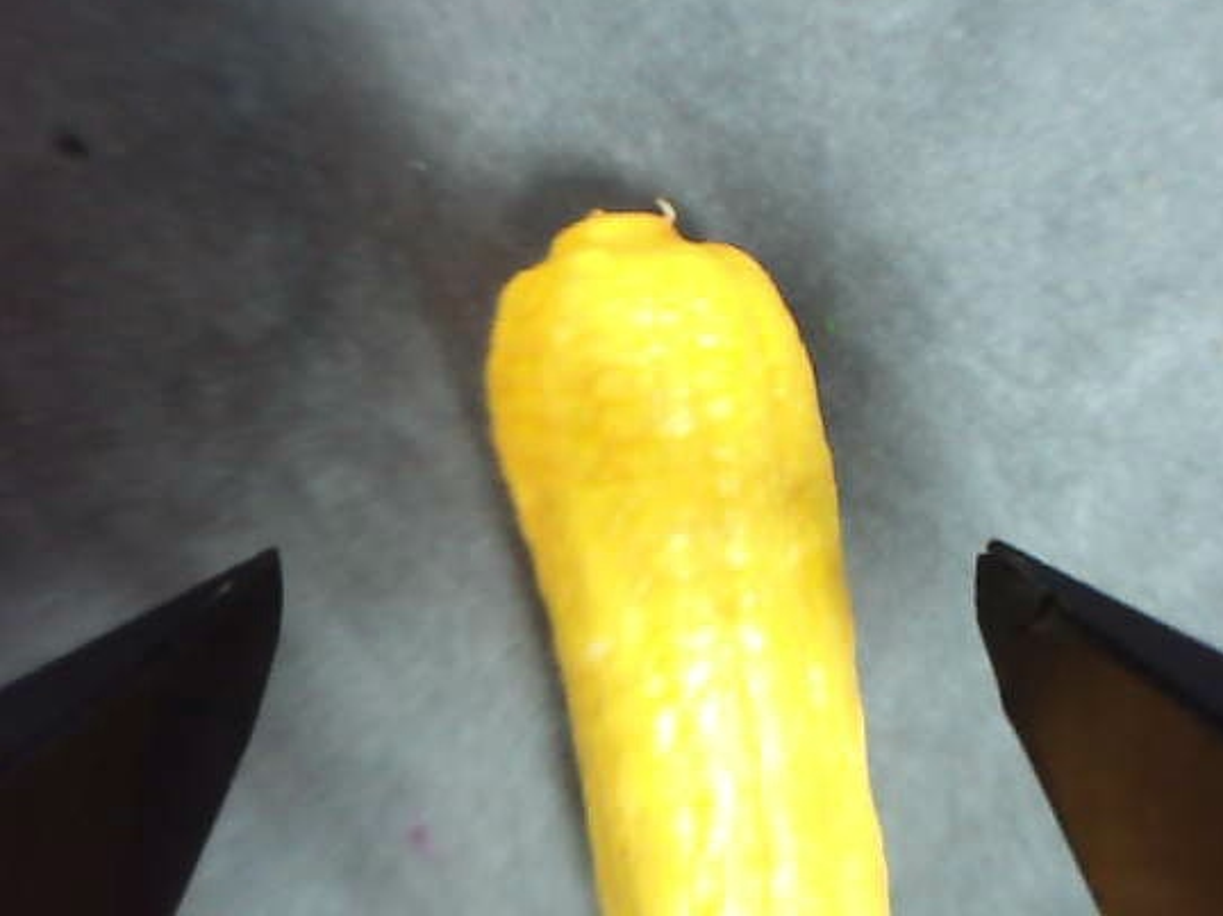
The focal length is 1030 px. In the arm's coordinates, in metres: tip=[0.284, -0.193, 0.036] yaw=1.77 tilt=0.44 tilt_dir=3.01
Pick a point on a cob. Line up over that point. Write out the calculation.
Cob: at (683, 576)
Going straight down, the gripper lands at: (632, 581)
Offset right in the image ≈ 0.005 m
Offset up in the image ≈ 0.002 m
Image right, in the arm's axes = (cos(yaw), sin(yaw)) = (cos(1.77), sin(1.77)) = (-0.198, 0.980)
Image up, in the arm's axes = (-sin(yaw), cos(yaw)) = (-0.980, -0.198)
Move = offset right × image right + offset up × image up = 0.005 × (-0.198, 0.980) + 0.002 × (-0.980, -0.198) = (-0.003, 0.005) m
Target = tip + move = (0.284, -0.193) + (-0.003, 0.005) = (0.281, -0.188) m
Length of the move = √((-0.003)² + 0.005²) = 0.006 m
Lined up to begin with (within 0.02 m)? 0.006 < 0.02, so yes
